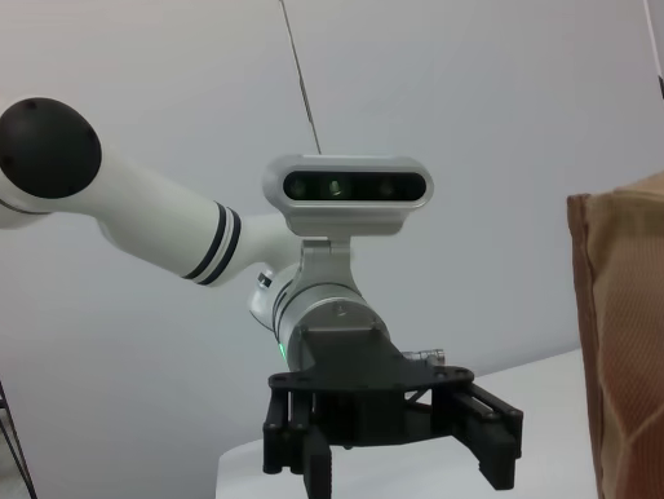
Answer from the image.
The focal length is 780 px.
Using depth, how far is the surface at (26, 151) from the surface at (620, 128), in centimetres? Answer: 69.2 centimetres
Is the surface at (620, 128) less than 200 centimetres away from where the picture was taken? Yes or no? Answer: yes
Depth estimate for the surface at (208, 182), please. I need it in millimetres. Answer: 862 millimetres
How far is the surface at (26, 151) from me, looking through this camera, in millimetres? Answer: 455 millimetres
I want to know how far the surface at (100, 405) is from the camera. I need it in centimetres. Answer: 85.9 centimetres
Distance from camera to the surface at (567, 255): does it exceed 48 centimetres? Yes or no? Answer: yes
